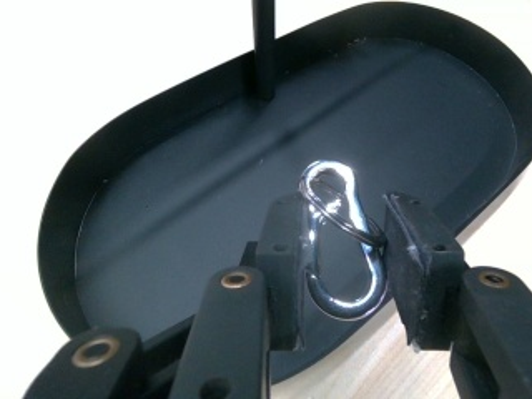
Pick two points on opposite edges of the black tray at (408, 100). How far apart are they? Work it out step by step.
Real span ≈ 29.5 cm
Opposite edges: (39, 244), (530, 78)
Apparent span = √((530 - 39)² + (244 - 78)²) = 518 px
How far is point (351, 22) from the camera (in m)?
0.264
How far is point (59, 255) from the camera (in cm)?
16.0
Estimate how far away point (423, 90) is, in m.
0.257
